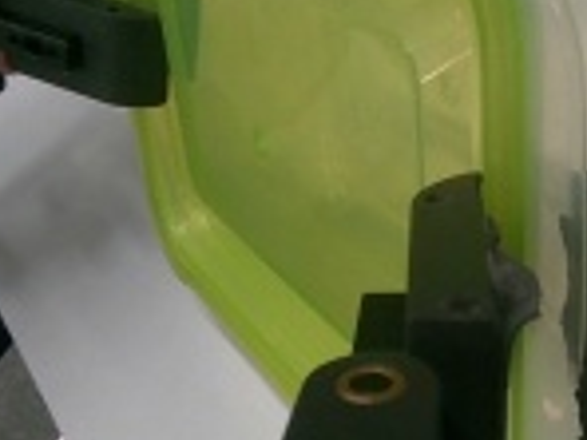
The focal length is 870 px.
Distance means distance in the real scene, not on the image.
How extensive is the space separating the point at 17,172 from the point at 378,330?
1.084 ft

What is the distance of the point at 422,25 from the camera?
14.2 cm

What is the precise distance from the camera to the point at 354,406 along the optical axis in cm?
6.9

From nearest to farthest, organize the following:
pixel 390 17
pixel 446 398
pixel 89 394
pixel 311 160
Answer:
pixel 446 398 < pixel 390 17 < pixel 311 160 < pixel 89 394

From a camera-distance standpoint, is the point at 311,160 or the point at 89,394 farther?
the point at 89,394

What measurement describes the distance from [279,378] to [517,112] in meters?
0.141

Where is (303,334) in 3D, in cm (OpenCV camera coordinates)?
(0.3, 2.8, 21.8)

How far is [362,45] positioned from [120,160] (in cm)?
19.8

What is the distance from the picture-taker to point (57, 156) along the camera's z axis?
1.249ft

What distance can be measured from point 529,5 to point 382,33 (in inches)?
2.87

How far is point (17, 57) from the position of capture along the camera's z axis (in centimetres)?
21.9

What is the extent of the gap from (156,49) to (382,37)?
2.79 inches

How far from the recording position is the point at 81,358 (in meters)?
0.298

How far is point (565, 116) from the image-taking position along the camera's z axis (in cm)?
8.9

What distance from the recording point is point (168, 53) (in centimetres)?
22.9

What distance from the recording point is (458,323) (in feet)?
0.247

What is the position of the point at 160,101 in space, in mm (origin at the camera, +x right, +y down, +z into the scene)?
(-31, -29, 221)

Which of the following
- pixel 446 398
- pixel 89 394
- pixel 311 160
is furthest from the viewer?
pixel 89 394

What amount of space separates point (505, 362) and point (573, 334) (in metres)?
0.017

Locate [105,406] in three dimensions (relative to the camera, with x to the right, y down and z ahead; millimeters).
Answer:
(-55, 56, 277)

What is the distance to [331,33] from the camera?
0.171 m
